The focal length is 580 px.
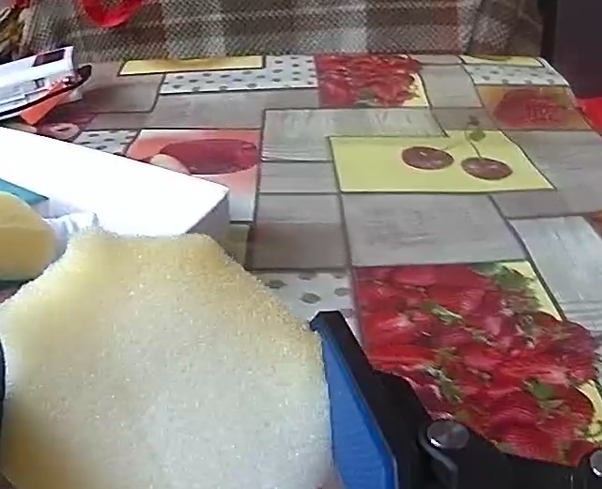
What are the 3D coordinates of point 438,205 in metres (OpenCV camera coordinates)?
(0.090, -0.024, 0.371)

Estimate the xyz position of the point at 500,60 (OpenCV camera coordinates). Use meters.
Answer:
(0.229, -0.193, 0.596)

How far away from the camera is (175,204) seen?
29.5 cm

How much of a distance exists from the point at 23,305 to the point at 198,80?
503 millimetres

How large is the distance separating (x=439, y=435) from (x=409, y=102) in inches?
18.89

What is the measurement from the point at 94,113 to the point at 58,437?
475 mm

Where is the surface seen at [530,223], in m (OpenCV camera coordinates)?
(0.147, -0.009, 0.348)

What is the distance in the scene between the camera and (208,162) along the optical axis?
16.48 inches

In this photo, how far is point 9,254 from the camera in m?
0.204

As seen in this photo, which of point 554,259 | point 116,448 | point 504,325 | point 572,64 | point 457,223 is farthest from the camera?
point 572,64

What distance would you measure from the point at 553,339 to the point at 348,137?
26.0 centimetres

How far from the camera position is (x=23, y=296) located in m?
0.101

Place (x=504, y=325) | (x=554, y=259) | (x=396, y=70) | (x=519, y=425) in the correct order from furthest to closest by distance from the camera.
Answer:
(x=396, y=70) → (x=554, y=259) → (x=504, y=325) → (x=519, y=425)

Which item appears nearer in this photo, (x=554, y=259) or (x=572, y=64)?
(x=554, y=259)

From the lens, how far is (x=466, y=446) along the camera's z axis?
3.29 inches

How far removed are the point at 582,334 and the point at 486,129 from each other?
0.868 ft

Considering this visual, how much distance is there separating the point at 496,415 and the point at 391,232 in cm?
14.6

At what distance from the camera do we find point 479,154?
43.8cm

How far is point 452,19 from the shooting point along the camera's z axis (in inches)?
27.26

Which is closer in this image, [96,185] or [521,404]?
[521,404]

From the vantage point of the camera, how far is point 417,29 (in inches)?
27.91

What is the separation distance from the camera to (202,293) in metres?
0.110
